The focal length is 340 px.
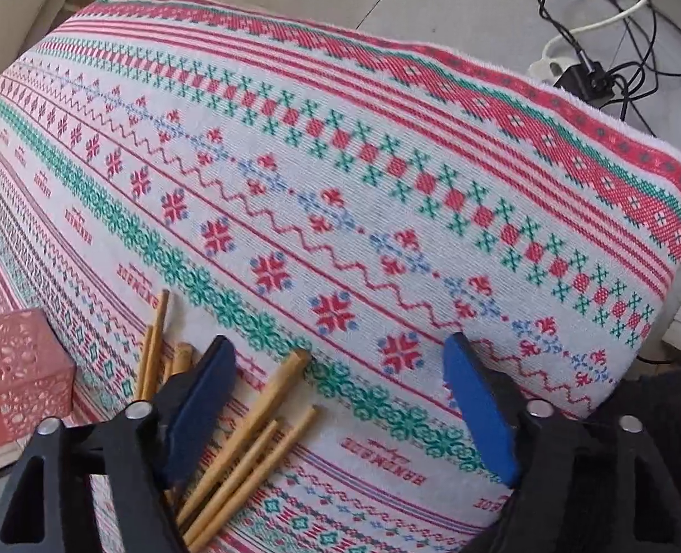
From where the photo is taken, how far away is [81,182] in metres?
0.16

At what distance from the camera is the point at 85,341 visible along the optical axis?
7.05 inches

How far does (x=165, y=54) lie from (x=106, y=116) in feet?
0.18

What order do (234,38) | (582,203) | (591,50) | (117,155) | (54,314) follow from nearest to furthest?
(582,203) → (234,38) → (117,155) → (54,314) → (591,50)

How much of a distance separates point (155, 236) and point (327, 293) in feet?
0.30

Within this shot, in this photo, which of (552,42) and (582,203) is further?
(552,42)

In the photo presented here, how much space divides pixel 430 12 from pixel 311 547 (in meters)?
0.53

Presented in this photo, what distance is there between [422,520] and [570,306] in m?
0.12

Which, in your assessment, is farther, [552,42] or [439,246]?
[552,42]

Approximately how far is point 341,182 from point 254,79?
60mm

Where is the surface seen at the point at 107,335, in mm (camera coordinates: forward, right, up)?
(170, -140, -38)

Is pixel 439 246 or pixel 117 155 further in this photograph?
pixel 117 155

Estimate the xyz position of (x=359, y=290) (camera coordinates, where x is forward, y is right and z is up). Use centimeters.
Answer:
(12.4, 0.7, -0.5)

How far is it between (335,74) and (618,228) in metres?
0.12

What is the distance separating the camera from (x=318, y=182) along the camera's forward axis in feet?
0.40

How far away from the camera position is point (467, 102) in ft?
0.35

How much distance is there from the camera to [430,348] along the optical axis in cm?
12.0

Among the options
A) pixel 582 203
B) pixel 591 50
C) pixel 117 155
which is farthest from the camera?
pixel 591 50

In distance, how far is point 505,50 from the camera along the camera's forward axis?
30.9cm

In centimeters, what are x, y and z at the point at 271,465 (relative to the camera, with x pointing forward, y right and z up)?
(14.5, -3.3, -9.1)

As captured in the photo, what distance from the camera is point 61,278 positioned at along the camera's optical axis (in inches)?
7.13

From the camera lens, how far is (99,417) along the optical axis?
190 millimetres

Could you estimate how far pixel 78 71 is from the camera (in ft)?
0.52
